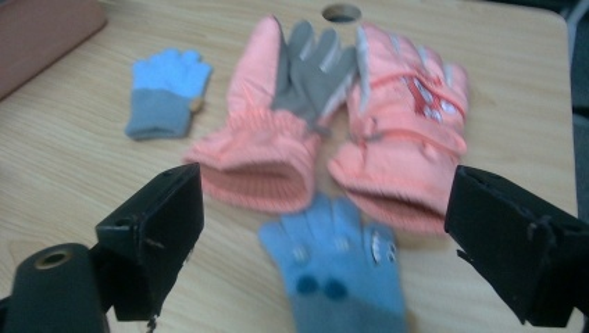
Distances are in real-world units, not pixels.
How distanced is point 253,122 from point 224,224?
79 millimetres

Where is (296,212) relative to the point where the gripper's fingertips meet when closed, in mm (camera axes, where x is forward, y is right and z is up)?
(107, -7, -27)

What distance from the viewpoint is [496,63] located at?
31.8 centimetres

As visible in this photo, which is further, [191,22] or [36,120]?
[191,22]

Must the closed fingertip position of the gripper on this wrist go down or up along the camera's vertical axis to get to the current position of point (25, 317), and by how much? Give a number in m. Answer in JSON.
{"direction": "down", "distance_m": 0.016}

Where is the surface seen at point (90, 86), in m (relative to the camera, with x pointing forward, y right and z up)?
(0.327, -0.222, 0.087)

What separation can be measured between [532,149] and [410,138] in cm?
13.2

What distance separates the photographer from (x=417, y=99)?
230 mm

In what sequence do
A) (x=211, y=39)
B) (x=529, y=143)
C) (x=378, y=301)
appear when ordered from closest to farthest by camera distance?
(x=378, y=301) < (x=529, y=143) < (x=211, y=39)

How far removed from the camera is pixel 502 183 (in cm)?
7.7

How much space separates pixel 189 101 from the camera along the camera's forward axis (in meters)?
0.290

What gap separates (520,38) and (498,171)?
0.667 feet

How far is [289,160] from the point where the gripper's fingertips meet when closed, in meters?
0.083

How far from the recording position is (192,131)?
0.282 metres

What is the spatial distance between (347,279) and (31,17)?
1.332ft

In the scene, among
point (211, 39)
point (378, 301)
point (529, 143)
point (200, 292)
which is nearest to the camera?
point (378, 301)

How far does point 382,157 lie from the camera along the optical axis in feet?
0.649

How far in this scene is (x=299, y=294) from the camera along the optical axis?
0.605 feet

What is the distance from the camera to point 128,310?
6.6cm

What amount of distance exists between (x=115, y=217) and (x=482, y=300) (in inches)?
8.31

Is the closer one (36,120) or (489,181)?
(489,181)

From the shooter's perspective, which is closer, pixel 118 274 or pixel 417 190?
pixel 118 274

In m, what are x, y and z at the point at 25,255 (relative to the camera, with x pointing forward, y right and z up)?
(0.220, -0.197, -0.066)

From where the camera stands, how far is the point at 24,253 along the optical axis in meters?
0.221

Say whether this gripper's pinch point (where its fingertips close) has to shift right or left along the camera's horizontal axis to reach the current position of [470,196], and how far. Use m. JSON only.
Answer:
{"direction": "right", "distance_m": 0.038}

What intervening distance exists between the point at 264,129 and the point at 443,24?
0.286 m

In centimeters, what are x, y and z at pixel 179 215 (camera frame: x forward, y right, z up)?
(8.0, -3.0, -1.3)
